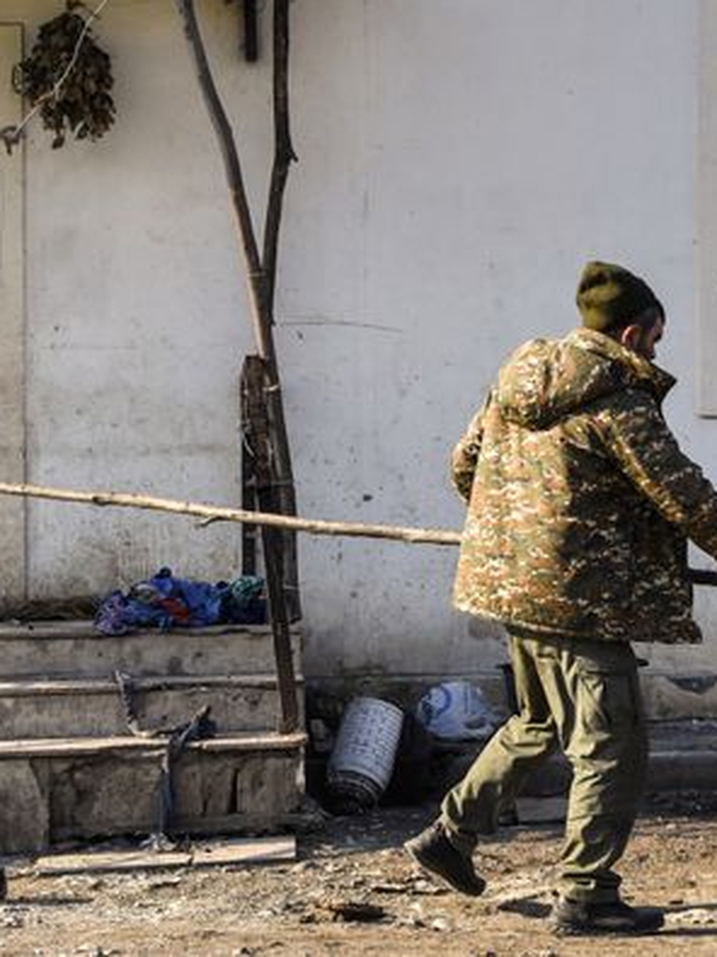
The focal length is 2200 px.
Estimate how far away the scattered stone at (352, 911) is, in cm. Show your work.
Opposite edges: (317, 907), (385, 909)
True span ≈ 21.1 cm
Apparent span = sqrt((385 - 317)^2 + (909 - 907)^2) = 68 px
Depth = focal length * true span / apparent span = 2200 * 21.1 / 68 = 682.6 cm
